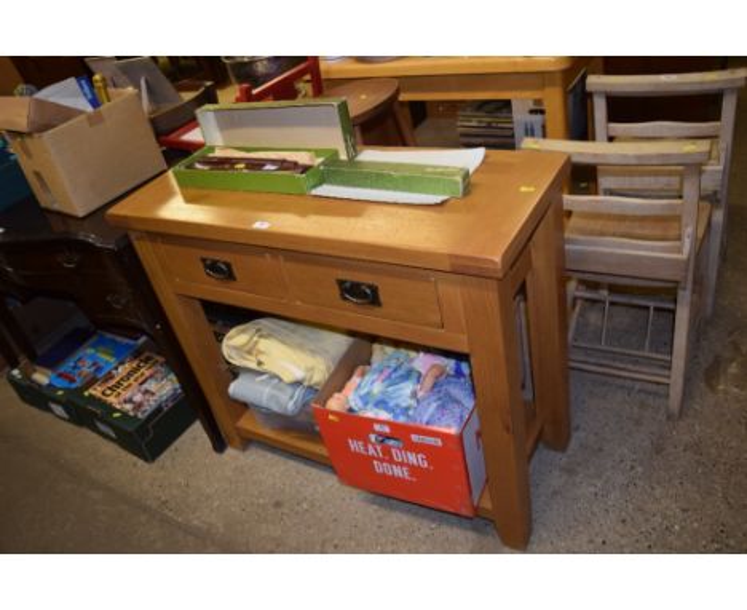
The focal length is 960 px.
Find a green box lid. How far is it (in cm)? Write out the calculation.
Pixel: (281, 125)
Edges: (198, 120), (351, 126)
Apparent size = sqrt((351 - 198)^2 + (126 - 120)^2) = 153 px
Physical size: about 31.2 cm
Distance from the camera = focal length * physical size / apparent size = 960 * 31.2 / 153 = 195.8 cm
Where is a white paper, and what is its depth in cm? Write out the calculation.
Pixel: (406, 157)
Edges: (312, 194), (484, 155)
Apparent size = sqrt((484 - 312)^2 + (194 - 155)^2) = 176 px
Physical size: about 34.6 cm
Distance from the camera = focal length * physical size / apparent size = 960 * 34.6 / 176 = 188.7 cm
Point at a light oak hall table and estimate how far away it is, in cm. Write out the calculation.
Pixel: (412, 286)
Edges: (109, 219), (565, 344)
Apparent size = sqrt((565 - 109)^2 + (344 - 219)^2) = 473 px
Physical size: about 90.4 cm
Distance from the camera = focal length * physical size / apparent size = 960 * 90.4 / 473 = 183.5 cm
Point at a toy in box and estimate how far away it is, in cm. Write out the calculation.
Pixel: (268, 146)
Edges: (173, 170), (351, 130)
Apparent size = sqrt((351 - 173)^2 + (170 - 130)^2) = 182 px
Physical size: about 37.3 cm
Distance from the camera = focal length * physical size / apparent size = 960 * 37.3 / 182 = 196.7 cm
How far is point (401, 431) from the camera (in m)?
1.915
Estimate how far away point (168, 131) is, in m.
2.539
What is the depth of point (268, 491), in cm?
232.9
